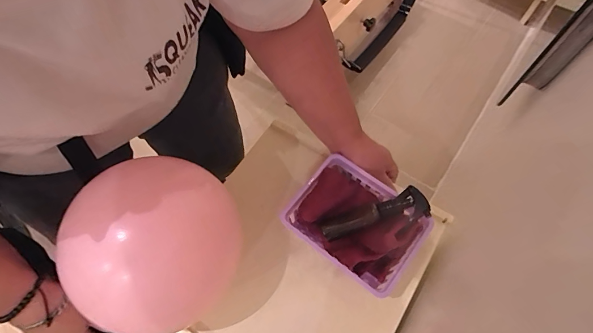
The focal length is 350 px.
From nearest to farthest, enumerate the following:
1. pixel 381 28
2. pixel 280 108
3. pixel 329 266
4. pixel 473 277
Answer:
pixel 329 266
pixel 473 277
pixel 280 108
pixel 381 28

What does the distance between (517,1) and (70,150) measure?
5.276 feet

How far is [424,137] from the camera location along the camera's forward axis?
1.136 m

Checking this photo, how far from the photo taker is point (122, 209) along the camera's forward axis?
0.296 meters

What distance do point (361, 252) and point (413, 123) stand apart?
2.810 feet

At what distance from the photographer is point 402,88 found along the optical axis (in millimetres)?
1210

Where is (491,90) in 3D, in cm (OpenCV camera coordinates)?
(66.0, -25.6, 116.9)

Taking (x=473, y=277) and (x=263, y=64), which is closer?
(x=263, y=64)

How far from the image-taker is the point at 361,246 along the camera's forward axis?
412 mm

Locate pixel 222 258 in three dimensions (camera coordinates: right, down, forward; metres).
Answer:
(-0.076, 0.095, 0.356)

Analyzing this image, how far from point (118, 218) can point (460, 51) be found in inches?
52.11

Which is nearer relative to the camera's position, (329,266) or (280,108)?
(329,266)

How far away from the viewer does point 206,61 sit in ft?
1.624

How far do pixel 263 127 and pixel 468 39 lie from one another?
2.776 ft

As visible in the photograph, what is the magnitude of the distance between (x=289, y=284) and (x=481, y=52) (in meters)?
1.218

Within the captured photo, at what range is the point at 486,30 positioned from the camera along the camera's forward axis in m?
1.322

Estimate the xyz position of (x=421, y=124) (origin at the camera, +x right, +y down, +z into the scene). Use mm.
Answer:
(418, -139, 1155)

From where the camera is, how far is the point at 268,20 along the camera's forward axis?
321mm

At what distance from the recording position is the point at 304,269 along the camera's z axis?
449 mm

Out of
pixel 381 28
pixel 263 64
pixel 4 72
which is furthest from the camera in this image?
pixel 381 28

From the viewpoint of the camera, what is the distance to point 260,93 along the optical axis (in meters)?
1.190

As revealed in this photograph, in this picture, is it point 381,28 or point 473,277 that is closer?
point 473,277

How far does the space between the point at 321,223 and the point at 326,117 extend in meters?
0.130
